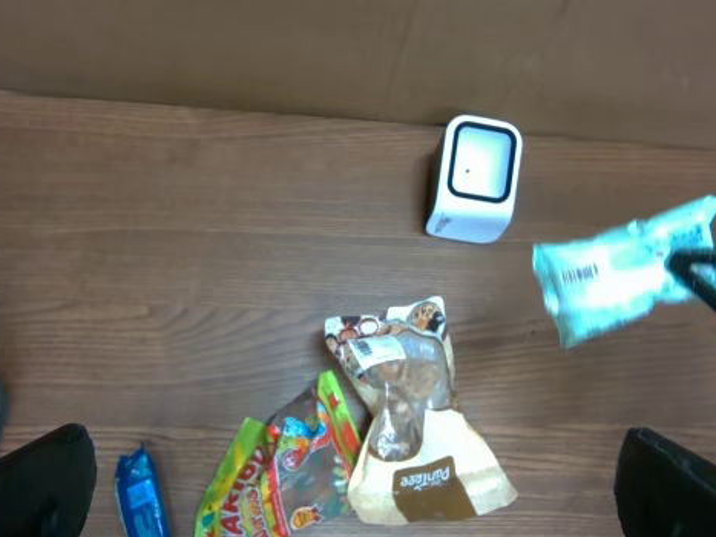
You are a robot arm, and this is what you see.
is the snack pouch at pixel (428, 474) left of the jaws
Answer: No.
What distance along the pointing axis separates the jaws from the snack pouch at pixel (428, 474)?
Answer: Estimated 10.8 in.
